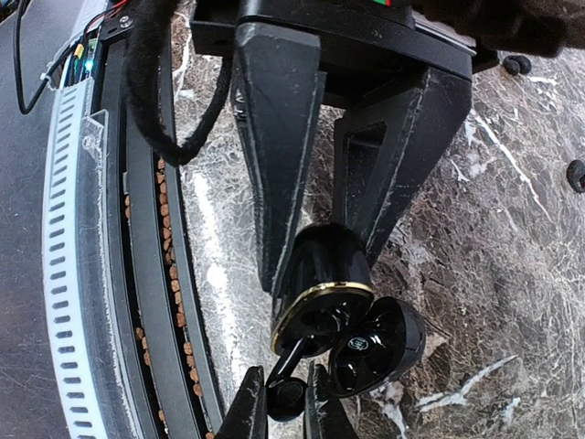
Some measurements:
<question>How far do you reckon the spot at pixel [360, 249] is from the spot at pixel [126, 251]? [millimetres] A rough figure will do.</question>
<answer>164</answer>
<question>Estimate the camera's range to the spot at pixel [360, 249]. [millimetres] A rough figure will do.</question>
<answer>88</answer>
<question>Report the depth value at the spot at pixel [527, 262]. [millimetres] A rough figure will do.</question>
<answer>160</answer>
